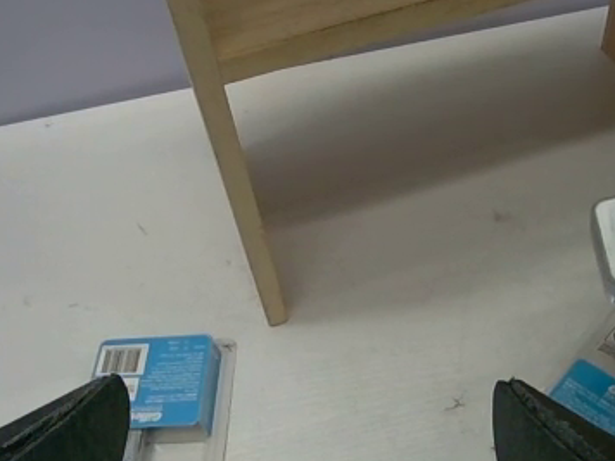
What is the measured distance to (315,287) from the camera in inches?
20.14

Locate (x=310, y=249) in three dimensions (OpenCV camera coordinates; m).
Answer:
(0.002, 0.016, 0.538)

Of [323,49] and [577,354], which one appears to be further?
[577,354]

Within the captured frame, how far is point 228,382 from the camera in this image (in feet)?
1.52

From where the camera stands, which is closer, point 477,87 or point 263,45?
point 263,45

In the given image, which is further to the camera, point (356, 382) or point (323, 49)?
point (356, 382)

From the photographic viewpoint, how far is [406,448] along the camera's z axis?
1.349 ft

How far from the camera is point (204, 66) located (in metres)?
0.34

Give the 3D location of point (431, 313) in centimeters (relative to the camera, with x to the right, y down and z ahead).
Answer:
(8.8, 5.9, 48.0)

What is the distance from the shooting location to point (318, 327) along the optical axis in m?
0.49

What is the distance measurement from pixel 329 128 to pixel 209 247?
0.17 meters

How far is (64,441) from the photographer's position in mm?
113

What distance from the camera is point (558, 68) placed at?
651 millimetres

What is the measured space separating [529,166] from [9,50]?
48.5cm

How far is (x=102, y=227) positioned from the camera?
23.30 inches

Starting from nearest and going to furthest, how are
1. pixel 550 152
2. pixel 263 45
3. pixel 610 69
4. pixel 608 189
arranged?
pixel 263 45, pixel 608 189, pixel 550 152, pixel 610 69

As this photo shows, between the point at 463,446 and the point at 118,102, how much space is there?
498 mm

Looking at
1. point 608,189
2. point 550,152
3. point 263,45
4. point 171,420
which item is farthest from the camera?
point 550,152

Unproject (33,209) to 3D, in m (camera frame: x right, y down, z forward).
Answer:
(-0.244, -0.017, 0.621)

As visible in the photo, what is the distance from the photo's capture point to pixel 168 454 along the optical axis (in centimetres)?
42.9

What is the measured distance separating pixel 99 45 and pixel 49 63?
52 mm

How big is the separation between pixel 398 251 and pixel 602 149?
0.659 ft

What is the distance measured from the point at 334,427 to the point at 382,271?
133 mm
